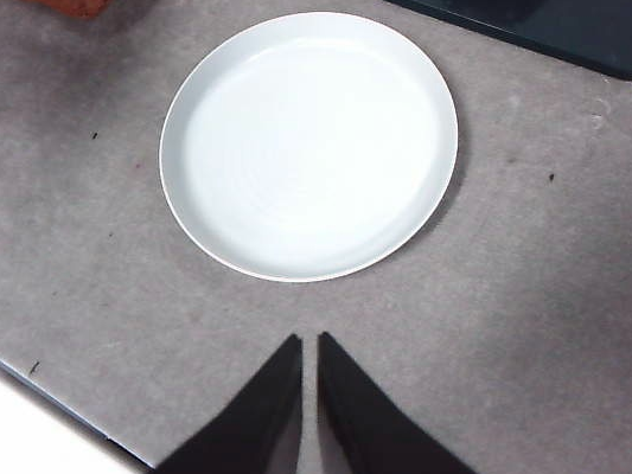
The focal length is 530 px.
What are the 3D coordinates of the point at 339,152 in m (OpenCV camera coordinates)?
(0.015, -0.054, 0.341)

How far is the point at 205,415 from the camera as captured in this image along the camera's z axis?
11.96 inches

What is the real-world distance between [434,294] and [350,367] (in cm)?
21.3

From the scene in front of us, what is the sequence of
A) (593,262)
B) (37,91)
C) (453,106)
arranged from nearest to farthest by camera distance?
(593,262)
(453,106)
(37,91)

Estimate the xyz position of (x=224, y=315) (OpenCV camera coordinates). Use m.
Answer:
(-0.055, 0.047, 0.320)

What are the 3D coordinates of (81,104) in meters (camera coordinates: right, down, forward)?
(-0.170, -0.096, 0.384)

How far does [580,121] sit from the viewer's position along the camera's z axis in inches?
12.91

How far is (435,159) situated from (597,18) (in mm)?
143

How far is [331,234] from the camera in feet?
1.062

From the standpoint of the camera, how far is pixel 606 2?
34.6cm

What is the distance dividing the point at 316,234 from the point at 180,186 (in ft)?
0.302

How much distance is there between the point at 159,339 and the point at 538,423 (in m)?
0.215

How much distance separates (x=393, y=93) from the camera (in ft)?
1.141

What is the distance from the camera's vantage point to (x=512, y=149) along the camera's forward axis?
0.328m

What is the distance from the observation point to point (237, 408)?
0.088 m

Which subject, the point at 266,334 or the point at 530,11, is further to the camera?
the point at 530,11

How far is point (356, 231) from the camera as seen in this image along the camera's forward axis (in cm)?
32.2

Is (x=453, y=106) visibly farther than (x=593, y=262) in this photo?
Yes

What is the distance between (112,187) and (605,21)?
1.109 ft

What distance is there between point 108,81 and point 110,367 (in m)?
0.206

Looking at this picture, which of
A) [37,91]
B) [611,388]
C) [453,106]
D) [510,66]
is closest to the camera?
[611,388]

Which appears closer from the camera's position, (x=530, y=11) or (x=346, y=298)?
(x=346, y=298)

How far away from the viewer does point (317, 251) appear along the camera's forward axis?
0.321 metres
